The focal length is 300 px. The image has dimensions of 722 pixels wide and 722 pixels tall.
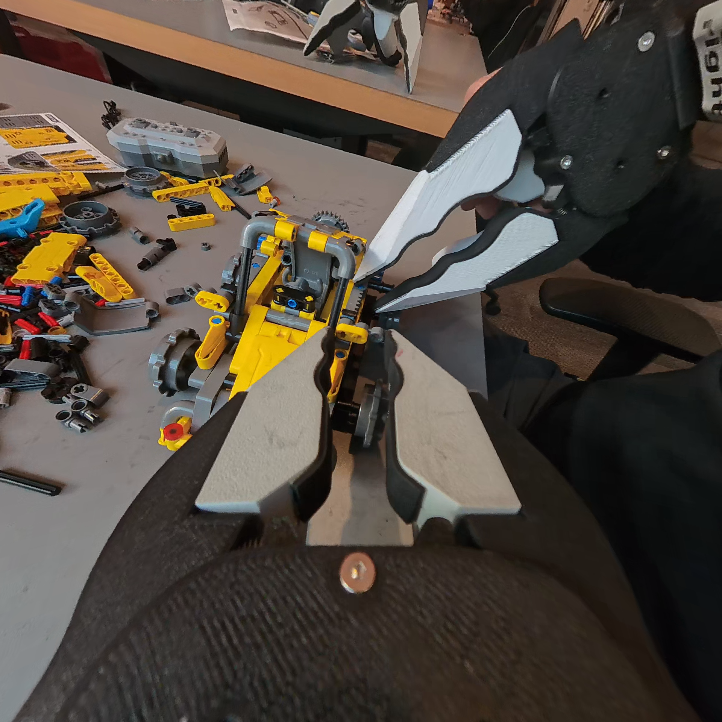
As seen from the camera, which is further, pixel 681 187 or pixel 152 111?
pixel 152 111

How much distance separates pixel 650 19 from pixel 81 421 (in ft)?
1.00

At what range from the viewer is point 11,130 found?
1.074 ft

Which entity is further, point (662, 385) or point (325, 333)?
point (662, 385)

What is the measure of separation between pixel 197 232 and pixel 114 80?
23.94 inches

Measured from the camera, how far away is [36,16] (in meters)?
0.42

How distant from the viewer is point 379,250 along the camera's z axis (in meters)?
0.16

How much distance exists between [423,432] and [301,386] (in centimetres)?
4.0

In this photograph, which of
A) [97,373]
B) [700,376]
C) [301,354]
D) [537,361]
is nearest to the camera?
[301,354]

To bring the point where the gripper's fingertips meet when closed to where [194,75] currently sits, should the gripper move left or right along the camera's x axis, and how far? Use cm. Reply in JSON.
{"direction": "left", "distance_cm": 24.5}

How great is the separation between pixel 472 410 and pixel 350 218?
0.32 meters

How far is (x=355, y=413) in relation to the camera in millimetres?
167

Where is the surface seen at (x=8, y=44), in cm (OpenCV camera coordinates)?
(-167.6, -150.3, 144.0)

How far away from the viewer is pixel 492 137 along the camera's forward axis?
0.443ft

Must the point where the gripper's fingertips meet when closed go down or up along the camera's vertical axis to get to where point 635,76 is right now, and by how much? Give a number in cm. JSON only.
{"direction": "up", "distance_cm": 10.1}

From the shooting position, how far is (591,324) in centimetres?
38.2

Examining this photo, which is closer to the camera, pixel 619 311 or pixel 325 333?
pixel 325 333

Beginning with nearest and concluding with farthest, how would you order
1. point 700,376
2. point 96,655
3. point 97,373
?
point 96,655 < point 97,373 < point 700,376

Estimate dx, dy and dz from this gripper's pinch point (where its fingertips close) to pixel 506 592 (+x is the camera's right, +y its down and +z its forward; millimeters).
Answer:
(23, 51, -105)

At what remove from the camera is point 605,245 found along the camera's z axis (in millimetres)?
260

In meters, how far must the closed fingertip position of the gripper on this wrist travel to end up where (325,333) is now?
0.03

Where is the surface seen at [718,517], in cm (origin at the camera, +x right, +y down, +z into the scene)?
(17.8, 7.8, 15.1)

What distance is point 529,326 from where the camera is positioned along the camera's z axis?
53.16 inches

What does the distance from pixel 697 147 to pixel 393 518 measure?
560.6 cm

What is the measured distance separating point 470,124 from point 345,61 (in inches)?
19.36

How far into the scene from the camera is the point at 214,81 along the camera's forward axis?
1.474ft

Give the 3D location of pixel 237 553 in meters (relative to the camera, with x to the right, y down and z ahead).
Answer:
(-0.021, 0.033, 0.052)
